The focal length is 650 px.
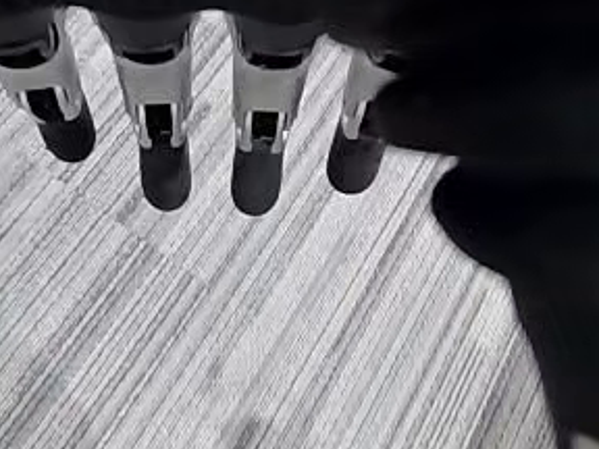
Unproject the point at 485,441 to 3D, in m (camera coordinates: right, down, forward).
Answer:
(0.197, 0.234, 0.701)

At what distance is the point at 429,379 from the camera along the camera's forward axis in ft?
2.287

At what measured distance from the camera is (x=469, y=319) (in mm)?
740

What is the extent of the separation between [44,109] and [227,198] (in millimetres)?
518

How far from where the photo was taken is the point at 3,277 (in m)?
0.559

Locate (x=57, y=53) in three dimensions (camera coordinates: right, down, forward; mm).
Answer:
(-48, -34, 129)

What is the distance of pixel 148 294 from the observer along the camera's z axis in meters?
0.607

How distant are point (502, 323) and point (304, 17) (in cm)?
72.0

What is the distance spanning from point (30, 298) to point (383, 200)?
0.392 metres

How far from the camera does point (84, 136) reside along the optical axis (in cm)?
17.7

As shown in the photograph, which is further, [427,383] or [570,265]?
[427,383]

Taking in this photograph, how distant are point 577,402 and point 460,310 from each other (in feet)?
2.264

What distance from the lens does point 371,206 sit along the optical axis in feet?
2.415

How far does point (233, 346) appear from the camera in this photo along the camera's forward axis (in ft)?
2.048

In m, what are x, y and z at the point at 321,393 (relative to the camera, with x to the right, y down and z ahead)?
(0.022, 0.171, 0.644)

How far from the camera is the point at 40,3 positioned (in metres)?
0.089

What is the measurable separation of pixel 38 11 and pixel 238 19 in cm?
3.0

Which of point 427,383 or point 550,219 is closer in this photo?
point 550,219

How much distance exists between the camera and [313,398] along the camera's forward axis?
63.9cm

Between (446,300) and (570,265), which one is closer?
(570,265)

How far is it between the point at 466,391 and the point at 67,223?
1.483 feet
